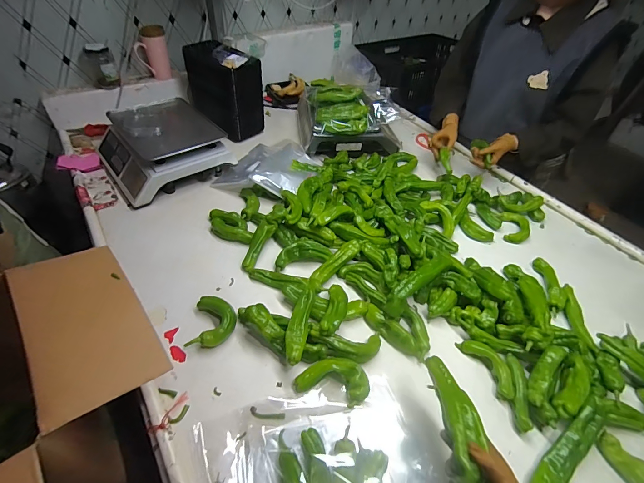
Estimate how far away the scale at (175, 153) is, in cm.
98.4
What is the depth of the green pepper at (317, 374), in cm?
59.6
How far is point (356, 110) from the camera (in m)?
1.036
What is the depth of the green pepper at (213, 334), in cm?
65.6
